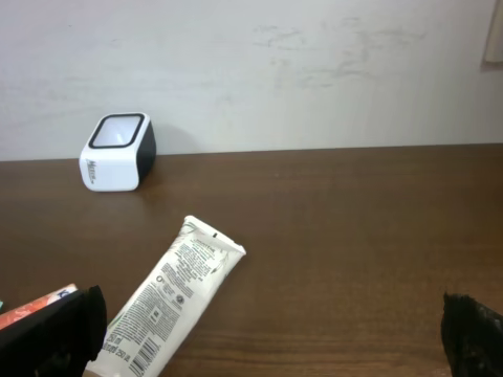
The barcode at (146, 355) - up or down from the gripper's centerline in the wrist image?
down

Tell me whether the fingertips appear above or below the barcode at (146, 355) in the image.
above

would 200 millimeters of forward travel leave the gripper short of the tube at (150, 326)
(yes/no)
no

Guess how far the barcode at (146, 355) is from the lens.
239 millimeters

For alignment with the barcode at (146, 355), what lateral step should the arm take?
left: 85 millimeters

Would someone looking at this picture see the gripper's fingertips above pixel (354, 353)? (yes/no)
yes

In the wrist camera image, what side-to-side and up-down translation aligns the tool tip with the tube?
left: 87 millimeters and down: 129 millimeters

